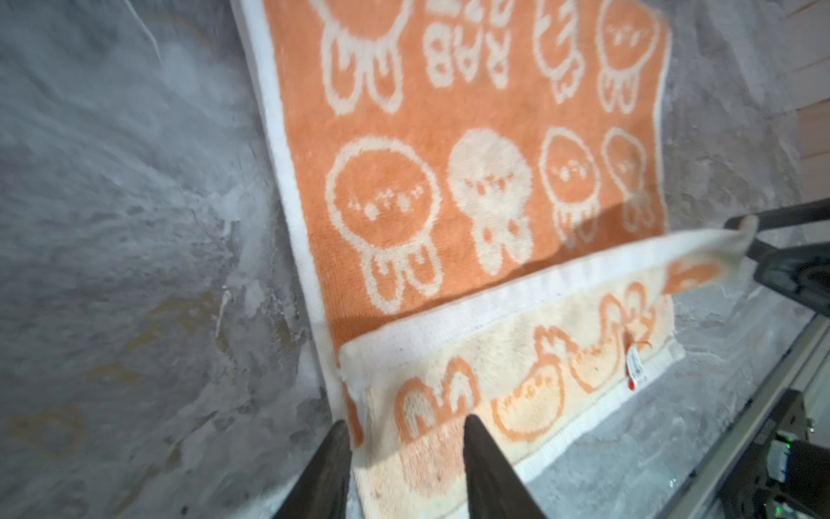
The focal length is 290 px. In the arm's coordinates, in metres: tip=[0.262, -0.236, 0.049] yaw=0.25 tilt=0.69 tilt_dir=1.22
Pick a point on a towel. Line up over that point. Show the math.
Towel: at (462, 123)
Going straight down, the gripper lands at: (383, 415)
Gap right in the image ≈ 0.041 m
Gap up in the image ≈ 0.119 m
Image right, in the arm's axes = (cos(yaw), sin(yaw)) = (cos(0.25), sin(0.25)) = (0.969, 0.247)
Image up, in the arm's axes = (-sin(yaw), cos(yaw)) = (-0.247, 0.969)
Move = gap right × image right + gap up × image up = 0.041 × (0.969, 0.247) + 0.119 × (-0.247, 0.969) = (0.010, 0.125) m
Target = tip + move = (0.262, -0.236) + (0.010, 0.125) = (0.272, -0.111) m
Length of the move = √(0.010² + 0.125²) = 0.125 m
Already lined up (within 0.02 m)? 0.125 ≥ 0.02, so no
